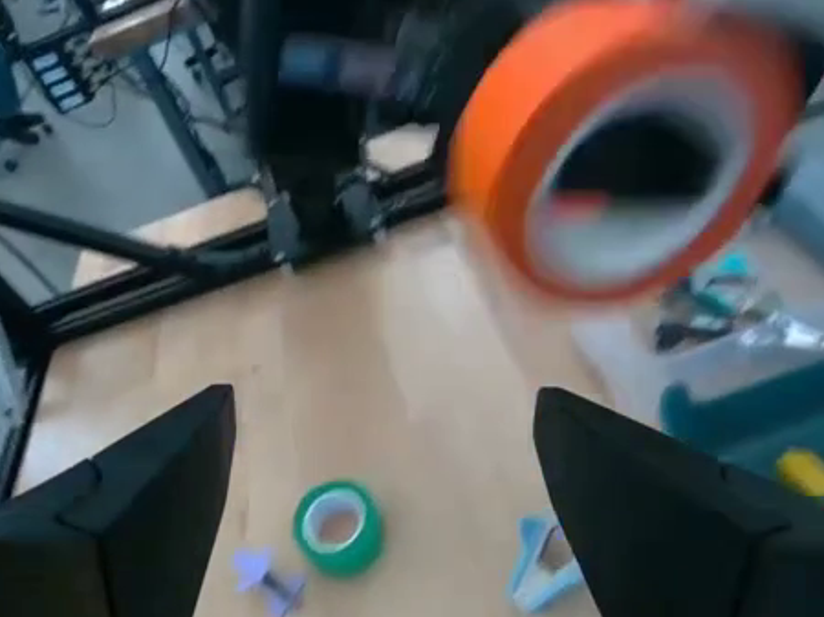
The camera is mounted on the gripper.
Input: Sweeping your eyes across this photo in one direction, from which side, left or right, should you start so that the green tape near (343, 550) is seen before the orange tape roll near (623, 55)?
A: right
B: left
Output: B
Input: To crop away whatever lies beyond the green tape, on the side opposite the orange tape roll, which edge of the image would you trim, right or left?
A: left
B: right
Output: A
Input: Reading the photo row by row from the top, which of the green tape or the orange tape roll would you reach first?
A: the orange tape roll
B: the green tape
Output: A
